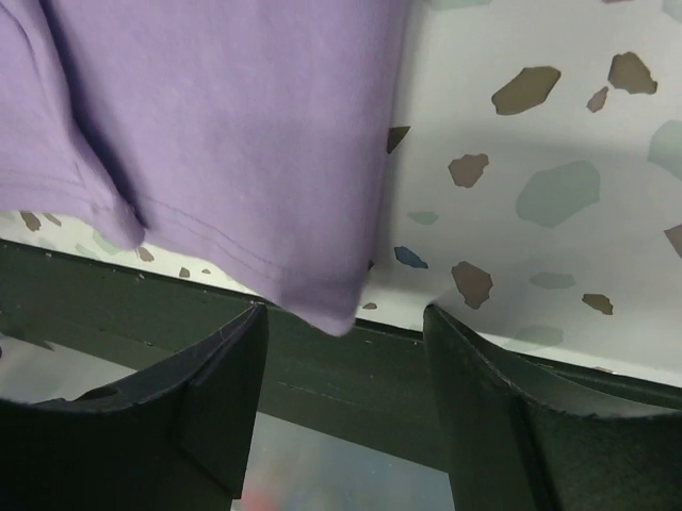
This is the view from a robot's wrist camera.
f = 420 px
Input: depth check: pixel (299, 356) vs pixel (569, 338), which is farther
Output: Pixel (299, 356) lies farther out.
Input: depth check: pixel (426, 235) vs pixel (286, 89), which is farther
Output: Pixel (426, 235) lies farther out.
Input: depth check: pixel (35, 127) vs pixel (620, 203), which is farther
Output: Pixel (35, 127) lies farther out.
